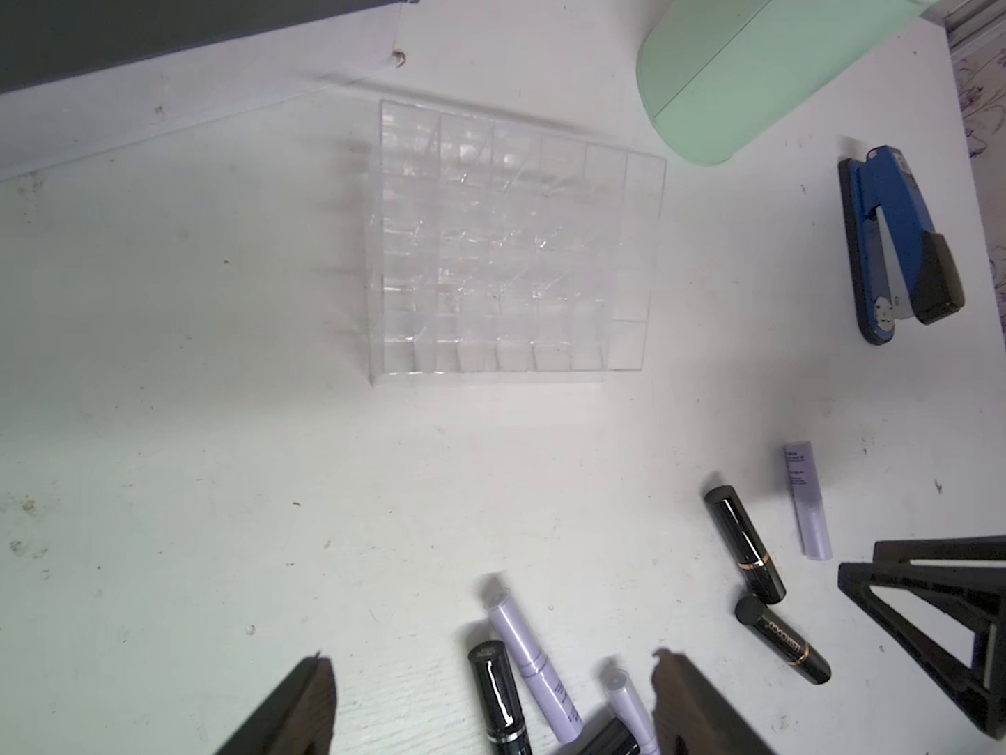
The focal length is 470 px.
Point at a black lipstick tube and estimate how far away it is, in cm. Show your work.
Location: (722, 500)
Endpoints: (716, 487), (775, 603)
Size in pixels = √((775 − 716)² + (603 − 487)²) = 130 px
Real size ≈ 8.3 cm
Depth = focal length × real size / size in pixels = 470 × 8.3 / 130 = 30.0 cm
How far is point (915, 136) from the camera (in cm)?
48.2
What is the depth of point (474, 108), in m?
0.285
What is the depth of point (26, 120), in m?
0.179
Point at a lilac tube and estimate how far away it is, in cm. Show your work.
Location: (503, 611)
Endpoints: (494, 596), (575, 738)
Size in pixels = √((575 − 494)² + (738 − 596)²) = 163 px
Real size ≈ 8.4 cm
Depth = focal length × real size / size in pixels = 470 × 8.4 / 163 = 24.2 cm
